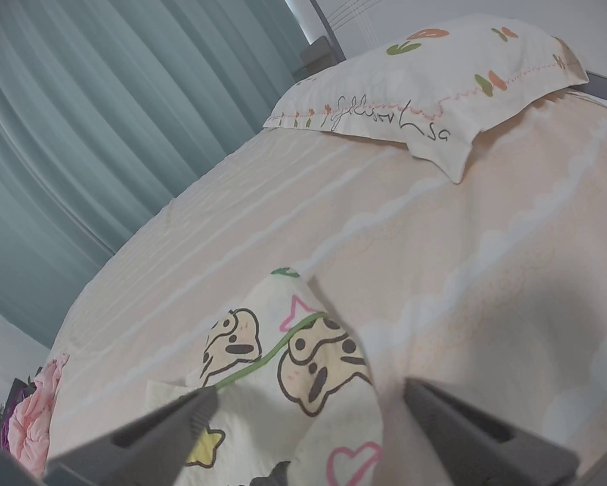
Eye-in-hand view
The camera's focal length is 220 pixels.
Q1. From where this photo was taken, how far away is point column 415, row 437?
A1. Somewhere near 5.5 cm.

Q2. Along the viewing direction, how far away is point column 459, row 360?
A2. That's 6.7 cm.

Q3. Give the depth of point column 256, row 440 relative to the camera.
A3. Point column 256, row 440 sits about 7.1 cm away.

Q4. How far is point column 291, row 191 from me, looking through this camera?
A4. I'd say 26.1 cm.

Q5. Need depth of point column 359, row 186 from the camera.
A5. That's 19.5 cm.

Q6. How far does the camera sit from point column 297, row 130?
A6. Close to 48.6 cm.

